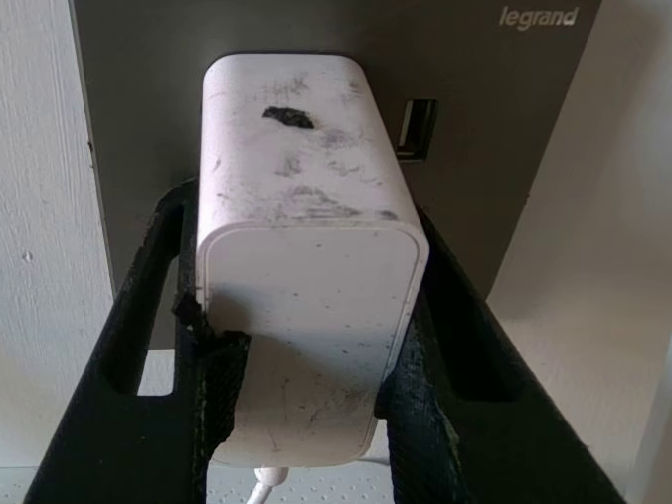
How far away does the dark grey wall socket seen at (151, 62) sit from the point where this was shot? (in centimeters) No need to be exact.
11 centimeters
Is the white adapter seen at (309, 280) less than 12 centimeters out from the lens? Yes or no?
yes
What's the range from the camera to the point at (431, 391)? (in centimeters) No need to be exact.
8 centimeters
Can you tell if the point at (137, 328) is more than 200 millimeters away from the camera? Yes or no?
no
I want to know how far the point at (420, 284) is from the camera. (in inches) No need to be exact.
4 inches
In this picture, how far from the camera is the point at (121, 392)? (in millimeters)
78 millimeters
